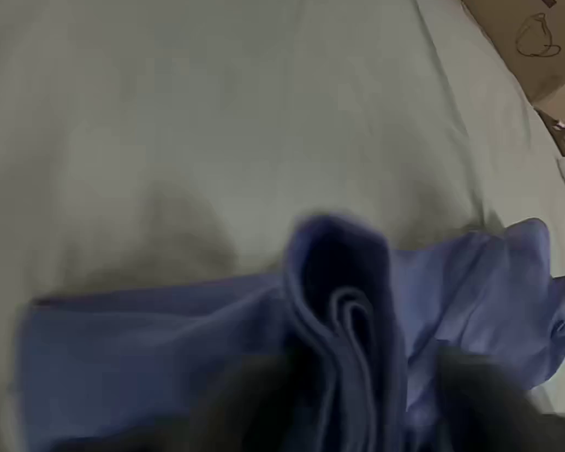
How far away from the viewer does pixel column 298, row 61 sit? Answer in a sentence.

The distance between the camera and pixel column 298, row 61 comes out to 260 millimeters.

Going by depth from the camera, is pixel column 502, row 222 the nearer one relative to pixel column 144, row 132? Write 1 for yes and 0 for no.

0

Pixel column 494, row 265 or pixel column 511, row 77, farther from camera? Answer in a sentence.

For pixel column 494, row 265 versus pixel column 511, row 77, the deeper object is pixel column 511, row 77.

What is the Euclidean distance between pixel column 165, row 307 and pixel column 416, row 125? Answer in a sentence.

The distance of pixel column 165, row 307 from pixel column 416, row 125 is about 278 millimeters.

How far does pixel column 416, row 125 lie from the point of view of this shot? Answer in a sentence.

From the viewpoint of this photo, pixel column 416, row 125 is 286 millimeters away.

Estimate the camera's range to pixel column 165, row 307. Answer in a sentence.

The camera sees pixel column 165, row 307 at a depth of 140 millimeters.

If you stretched a string from pixel column 511, row 77 straight to pixel column 298, row 61, how long would it be? Answer in a sentence.

Between pixel column 511, row 77 and pixel column 298, row 61, the distance is 605 millimeters.

